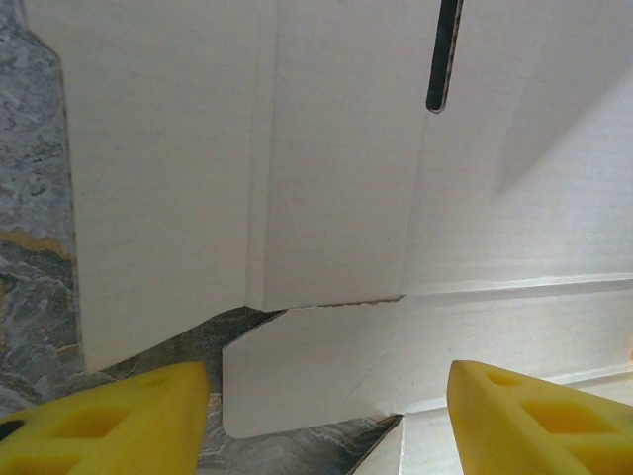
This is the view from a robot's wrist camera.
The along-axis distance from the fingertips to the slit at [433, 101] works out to 4.3 cm.
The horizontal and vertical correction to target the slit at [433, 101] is 2.9 cm to the right and 6.0 cm up.
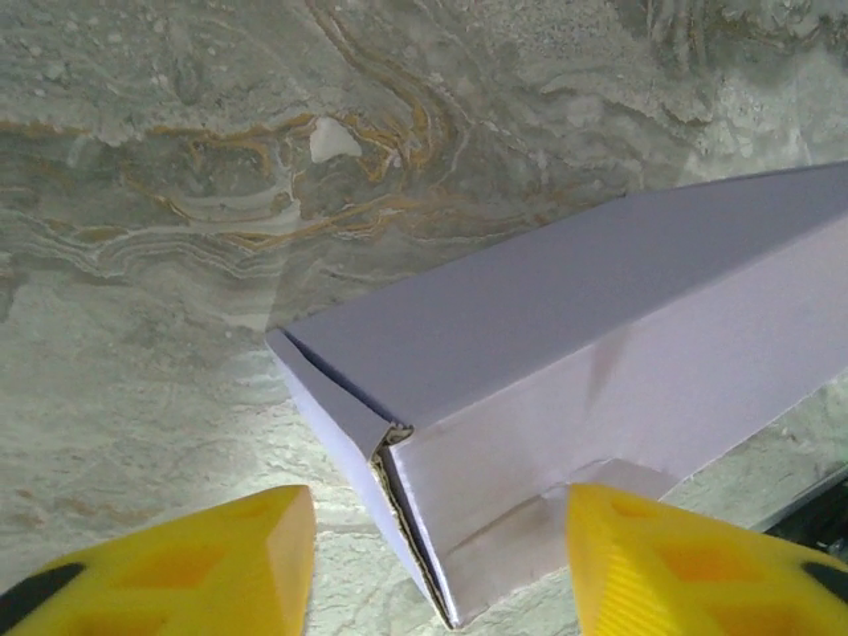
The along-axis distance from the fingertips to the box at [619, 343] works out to 2.0 cm.
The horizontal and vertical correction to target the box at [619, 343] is 3.5 cm to the right and 2.4 cm up.
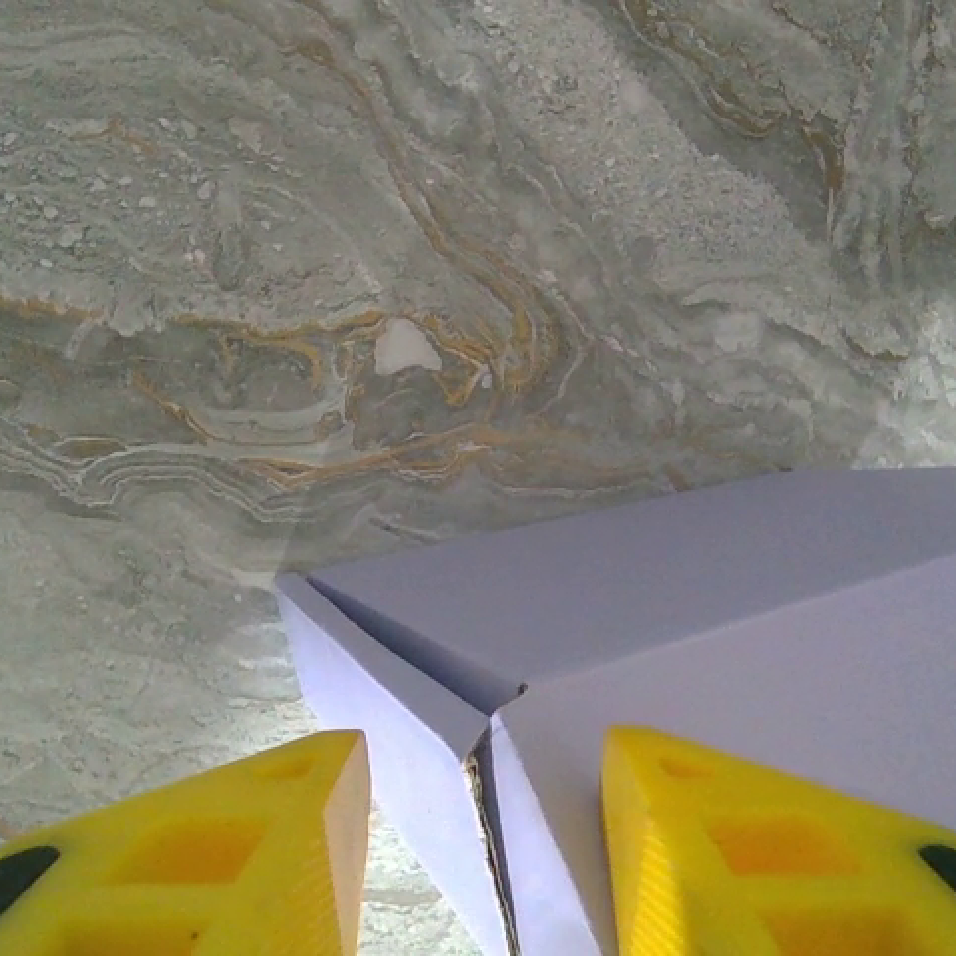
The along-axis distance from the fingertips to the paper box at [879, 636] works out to 4.0 cm.
